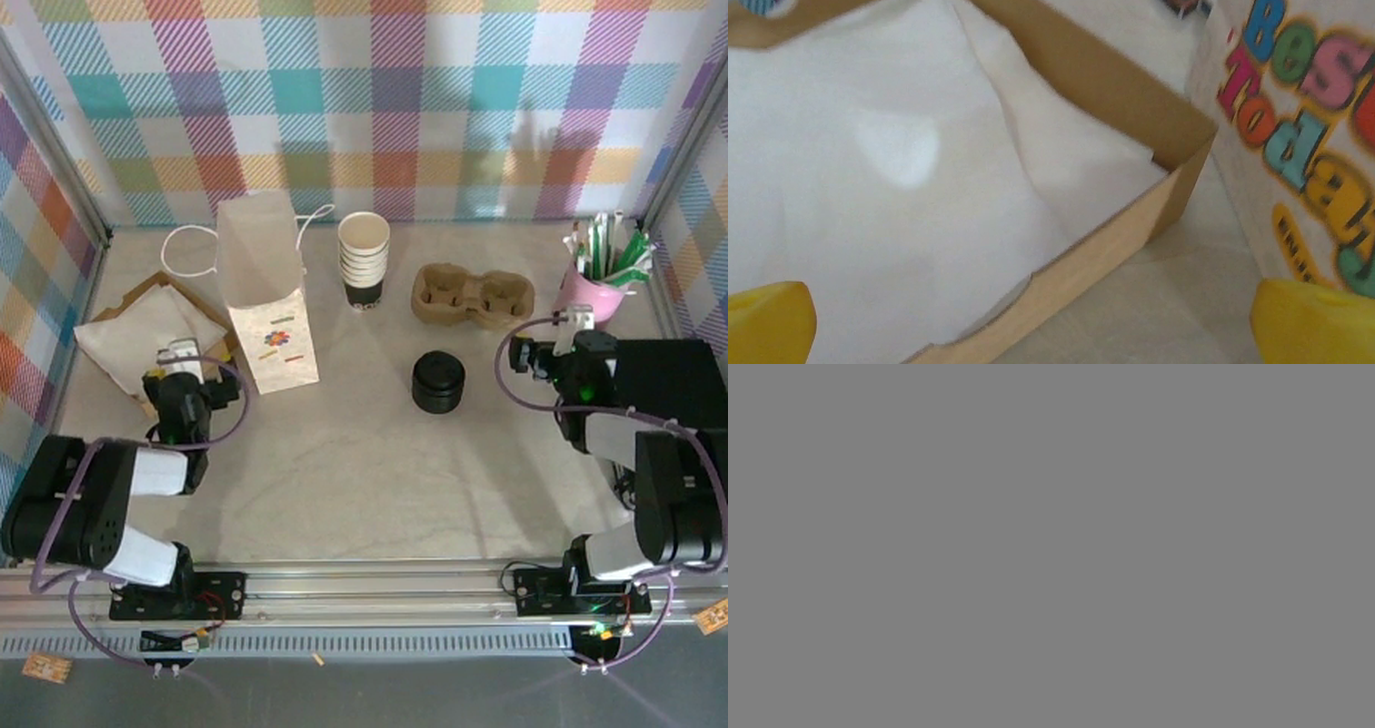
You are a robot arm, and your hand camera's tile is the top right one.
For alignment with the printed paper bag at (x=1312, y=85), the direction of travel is right.
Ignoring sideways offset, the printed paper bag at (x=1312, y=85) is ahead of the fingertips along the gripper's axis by 61 millimeters.
